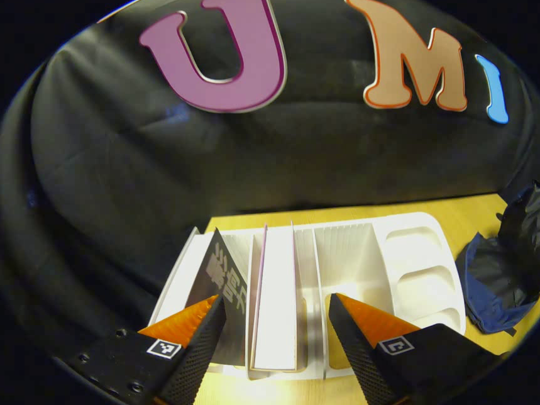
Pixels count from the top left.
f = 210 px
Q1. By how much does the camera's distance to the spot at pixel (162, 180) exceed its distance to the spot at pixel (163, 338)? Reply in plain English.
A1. The depth gap between the spot at pixel (163, 338) and the farther spot at pixel (162, 180) is 382 mm.

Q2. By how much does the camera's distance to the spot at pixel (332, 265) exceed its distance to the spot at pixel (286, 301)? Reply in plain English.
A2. The depth gap between the spot at pixel (286, 301) and the farther spot at pixel (332, 265) is 171 mm.

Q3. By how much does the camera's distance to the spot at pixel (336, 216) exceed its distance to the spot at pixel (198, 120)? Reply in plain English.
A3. The depth gap between the spot at pixel (198, 120) and the farther spot at pixel (336, 216) is 155 mm.

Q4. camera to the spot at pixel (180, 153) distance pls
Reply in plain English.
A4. The camera sees the spot at pixel (180, 153) at a depth of 418 mm.

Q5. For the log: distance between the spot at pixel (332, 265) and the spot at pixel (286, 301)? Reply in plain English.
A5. The estimated distance from the spot at pixel (286, 301) to the spot at pixel (332, 265) is 197 mm.

